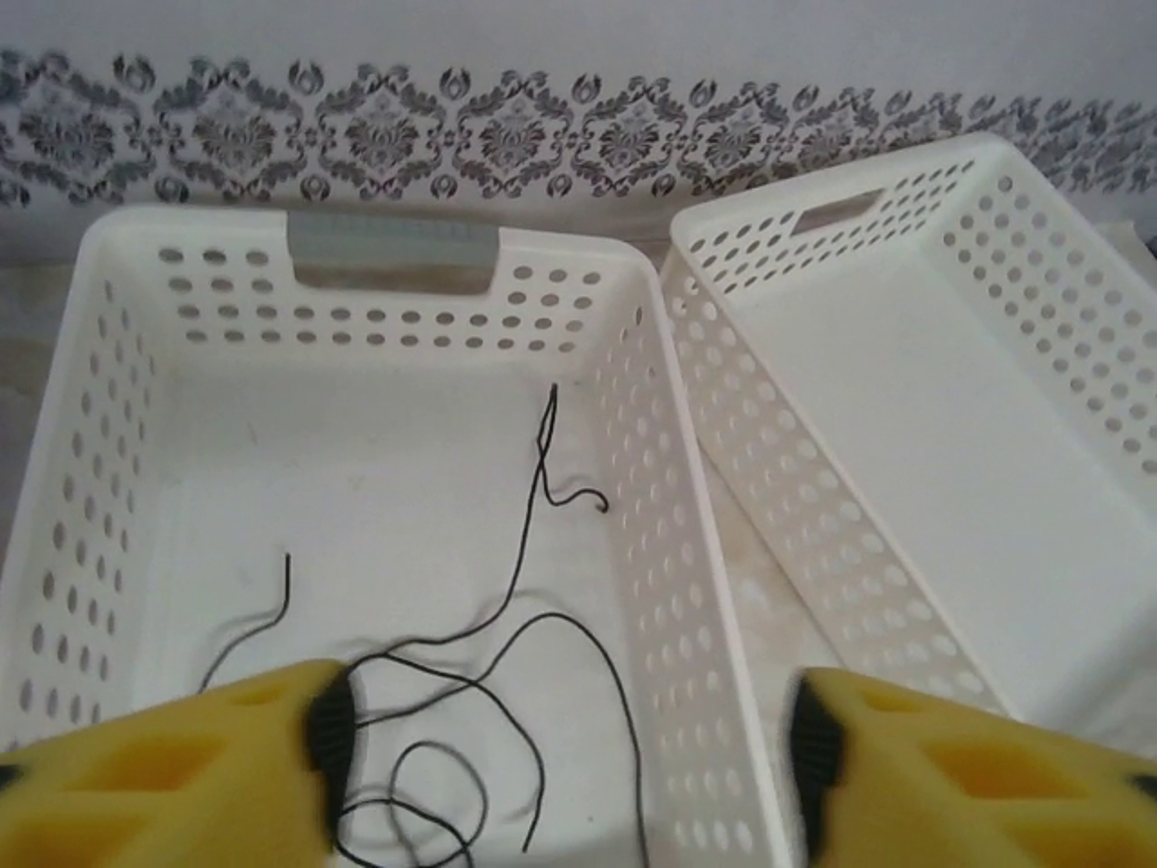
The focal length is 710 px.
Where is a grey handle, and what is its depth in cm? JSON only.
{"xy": [393, 250], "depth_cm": 27.4}
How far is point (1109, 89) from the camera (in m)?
0.408
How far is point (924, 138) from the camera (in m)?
0.405
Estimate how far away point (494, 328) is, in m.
0.321
